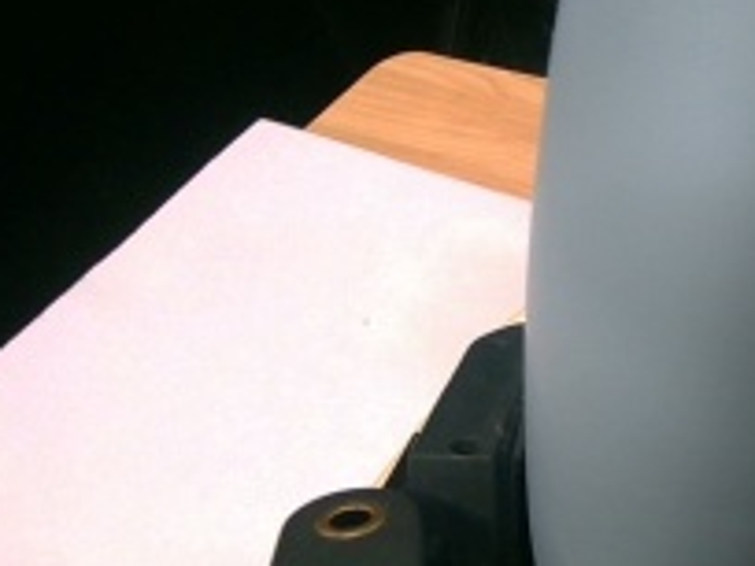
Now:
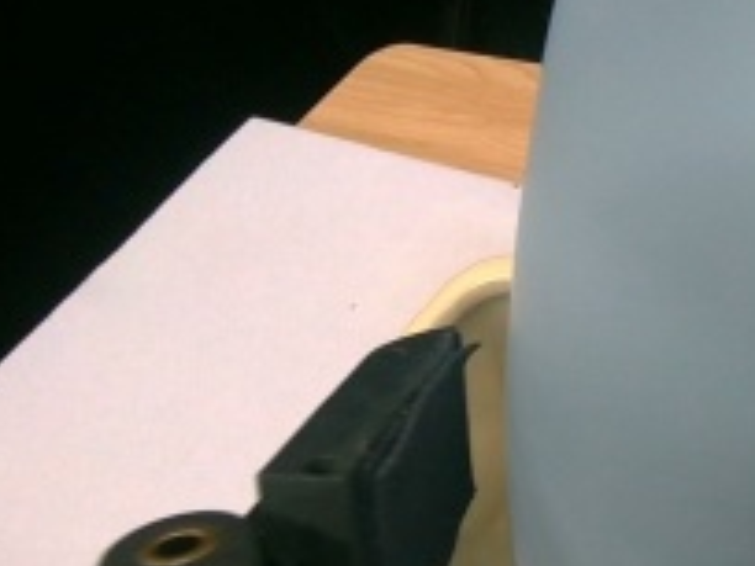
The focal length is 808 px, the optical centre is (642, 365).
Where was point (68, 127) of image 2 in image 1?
[54, 115]
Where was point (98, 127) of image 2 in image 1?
[85, 116]
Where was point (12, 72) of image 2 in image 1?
out of view
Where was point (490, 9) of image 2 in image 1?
[487, 16]
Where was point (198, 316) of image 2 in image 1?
[202, 323]
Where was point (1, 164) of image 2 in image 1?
out of view
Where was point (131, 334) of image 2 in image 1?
[131, 339]
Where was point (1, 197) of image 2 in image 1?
out of view
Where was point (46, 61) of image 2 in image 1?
[35, 46]
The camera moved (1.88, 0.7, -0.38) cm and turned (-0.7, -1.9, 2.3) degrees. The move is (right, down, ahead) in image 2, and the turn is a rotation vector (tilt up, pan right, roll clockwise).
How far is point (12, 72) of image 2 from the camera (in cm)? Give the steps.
Match in image 1: out of view, so can't triangulate
Estimated depth ≈ 83.4 cm
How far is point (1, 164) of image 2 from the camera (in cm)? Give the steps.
Match in image 1: out of view, so can't triangulate
Estimated depth ≈ 84.8 cm
